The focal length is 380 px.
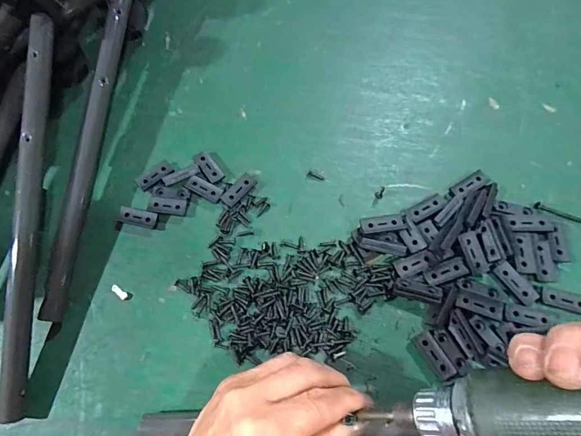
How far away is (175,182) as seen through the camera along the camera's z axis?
0.341 m

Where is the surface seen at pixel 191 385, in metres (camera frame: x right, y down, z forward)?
(-0.077, 0.129, 0.289)

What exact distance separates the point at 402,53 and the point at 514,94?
0.116 m

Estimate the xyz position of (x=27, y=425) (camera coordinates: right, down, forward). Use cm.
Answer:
(-19.8, 15.6, 26.9)

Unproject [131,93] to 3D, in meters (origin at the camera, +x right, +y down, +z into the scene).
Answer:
(-0.166, -0.129, 0.383)

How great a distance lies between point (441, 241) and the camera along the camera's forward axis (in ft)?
1.075

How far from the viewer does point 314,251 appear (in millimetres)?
330

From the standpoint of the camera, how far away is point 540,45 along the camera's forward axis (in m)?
0.428

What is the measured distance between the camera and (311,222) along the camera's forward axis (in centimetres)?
34.2

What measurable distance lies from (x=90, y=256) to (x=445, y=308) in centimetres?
29.4

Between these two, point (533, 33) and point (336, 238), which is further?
point (533, 33)

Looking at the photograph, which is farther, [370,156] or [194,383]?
[370,156]

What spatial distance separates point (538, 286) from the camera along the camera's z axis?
32.7 centimetres

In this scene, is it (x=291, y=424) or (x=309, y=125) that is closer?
(x=291, y=424)

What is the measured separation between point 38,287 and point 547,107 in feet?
1.613

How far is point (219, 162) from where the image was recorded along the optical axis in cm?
35.4

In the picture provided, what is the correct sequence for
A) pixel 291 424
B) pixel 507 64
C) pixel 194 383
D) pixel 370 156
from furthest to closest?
1. pixel 507 64
2. pixel 370 156
3. pixel 194 383
4. pixel 291 424

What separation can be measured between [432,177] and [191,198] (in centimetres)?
22.2

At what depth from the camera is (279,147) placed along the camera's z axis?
1.212 ft

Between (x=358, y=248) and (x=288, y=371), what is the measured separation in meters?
0.131

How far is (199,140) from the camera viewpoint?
14.35 inches

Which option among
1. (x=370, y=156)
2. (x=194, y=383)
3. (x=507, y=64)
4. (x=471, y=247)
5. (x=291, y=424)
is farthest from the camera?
(x=507, y=64)

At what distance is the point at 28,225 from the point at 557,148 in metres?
0.469
